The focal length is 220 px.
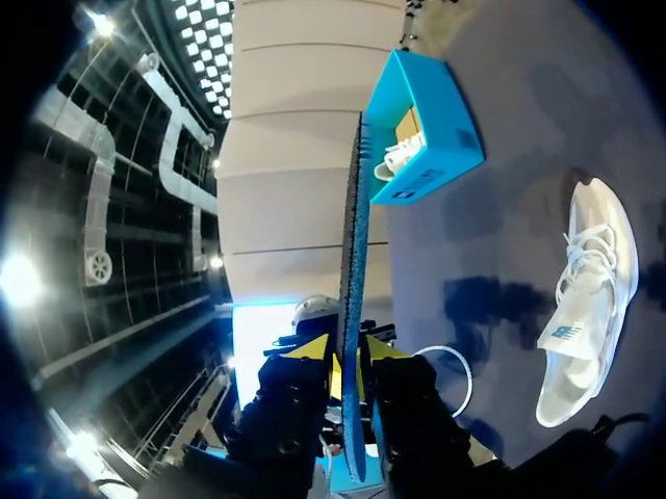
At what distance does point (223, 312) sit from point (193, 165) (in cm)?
436.0

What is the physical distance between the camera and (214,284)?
565.5 centimetres

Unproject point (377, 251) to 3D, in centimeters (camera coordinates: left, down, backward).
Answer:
(-26.5, -4.2, -197.3)

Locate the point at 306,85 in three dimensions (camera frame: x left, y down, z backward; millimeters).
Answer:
(398, -1635, -1611)

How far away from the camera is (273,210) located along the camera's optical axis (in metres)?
1.71

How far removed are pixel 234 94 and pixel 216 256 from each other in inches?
206.81

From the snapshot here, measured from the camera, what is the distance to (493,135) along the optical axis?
0.968 feet

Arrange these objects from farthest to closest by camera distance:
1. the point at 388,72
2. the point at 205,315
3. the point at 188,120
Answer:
the point at 205,315 > the point at 188,120 > the point at 388,72

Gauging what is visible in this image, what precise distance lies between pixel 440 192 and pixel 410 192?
0.277ft

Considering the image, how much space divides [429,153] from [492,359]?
42.1cm

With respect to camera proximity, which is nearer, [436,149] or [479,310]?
[436,149]

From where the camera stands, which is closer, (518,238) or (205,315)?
(518,238)

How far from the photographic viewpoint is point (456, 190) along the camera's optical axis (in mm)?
446

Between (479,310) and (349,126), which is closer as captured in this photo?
(479,310)

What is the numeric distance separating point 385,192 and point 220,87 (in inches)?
234.77

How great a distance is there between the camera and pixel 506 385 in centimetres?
28.8

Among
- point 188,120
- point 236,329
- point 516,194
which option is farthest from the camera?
point 188,120

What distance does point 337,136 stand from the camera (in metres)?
1.76

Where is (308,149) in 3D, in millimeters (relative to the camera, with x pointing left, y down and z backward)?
(335, -906, -1685)

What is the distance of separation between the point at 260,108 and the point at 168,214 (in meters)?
4.05

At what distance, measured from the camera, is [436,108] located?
0.32 metres

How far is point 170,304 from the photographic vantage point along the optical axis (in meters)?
3.82

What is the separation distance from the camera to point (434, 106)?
1.045 feet
